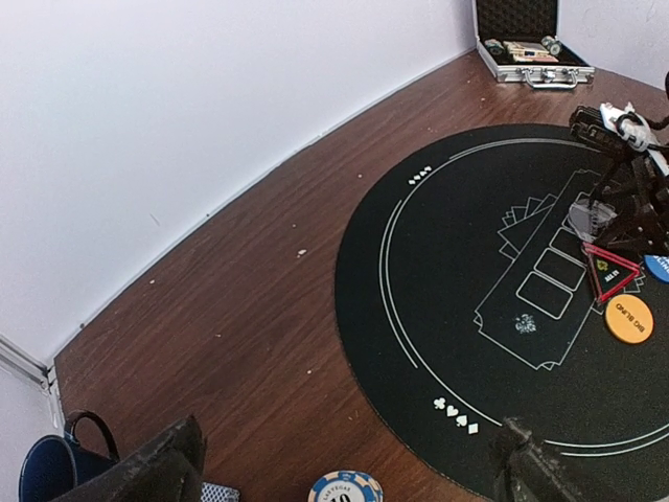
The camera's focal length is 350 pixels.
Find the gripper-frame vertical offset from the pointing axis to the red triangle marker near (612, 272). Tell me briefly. Shift 3.3 cm down.
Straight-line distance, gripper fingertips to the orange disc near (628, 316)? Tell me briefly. Estimated at 28.4 cm.
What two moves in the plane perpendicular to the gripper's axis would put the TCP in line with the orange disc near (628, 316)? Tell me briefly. It's 24.4 cm right and 5.4 cm down.
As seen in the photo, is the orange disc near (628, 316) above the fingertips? Yes.
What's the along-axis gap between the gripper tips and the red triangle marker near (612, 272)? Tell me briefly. 17.9 cm from the fingertips.
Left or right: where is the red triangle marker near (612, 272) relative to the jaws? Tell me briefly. I'm going with right.
